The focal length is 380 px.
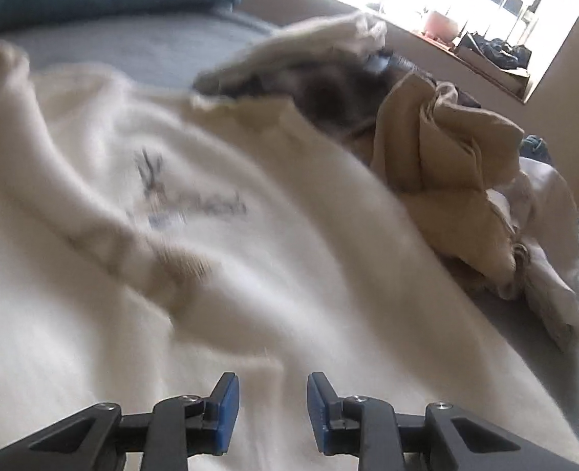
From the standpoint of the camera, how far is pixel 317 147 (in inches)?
14.32

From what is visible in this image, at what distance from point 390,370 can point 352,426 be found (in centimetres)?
16.9

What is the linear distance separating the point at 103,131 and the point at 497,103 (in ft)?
5.265

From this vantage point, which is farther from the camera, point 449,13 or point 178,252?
point 449,13

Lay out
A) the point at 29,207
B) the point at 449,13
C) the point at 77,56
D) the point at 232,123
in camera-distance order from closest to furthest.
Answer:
the point at 29,207 → the point at 232,123 → the point at 77,56 → the point at 449,13

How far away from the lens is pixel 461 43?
4.785 ft

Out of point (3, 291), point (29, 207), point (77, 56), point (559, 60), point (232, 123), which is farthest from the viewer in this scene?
point (559, 60)

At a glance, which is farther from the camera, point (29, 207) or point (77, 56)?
point (77, 56)

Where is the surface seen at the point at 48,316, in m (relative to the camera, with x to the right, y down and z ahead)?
(-0.141, 0.043, 0.187)

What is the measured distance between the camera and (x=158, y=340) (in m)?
0.200

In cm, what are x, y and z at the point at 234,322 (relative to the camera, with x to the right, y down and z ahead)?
(-3.2, 5.1, 21.8)

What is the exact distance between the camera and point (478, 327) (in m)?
0.276

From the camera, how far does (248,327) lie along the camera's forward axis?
219mm

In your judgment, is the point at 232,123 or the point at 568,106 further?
the point at 568,106

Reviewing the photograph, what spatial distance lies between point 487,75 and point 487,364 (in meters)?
1.643

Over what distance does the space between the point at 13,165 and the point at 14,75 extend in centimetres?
16.6

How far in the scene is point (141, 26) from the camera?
68.0 cm

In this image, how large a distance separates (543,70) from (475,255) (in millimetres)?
1554

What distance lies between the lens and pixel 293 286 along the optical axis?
26.6cm

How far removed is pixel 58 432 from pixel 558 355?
0.464 m

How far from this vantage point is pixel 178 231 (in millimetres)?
271

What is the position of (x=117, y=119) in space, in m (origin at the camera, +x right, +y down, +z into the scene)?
(-0.168, -0.120, 0.340)

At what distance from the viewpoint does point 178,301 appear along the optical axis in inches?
8.51
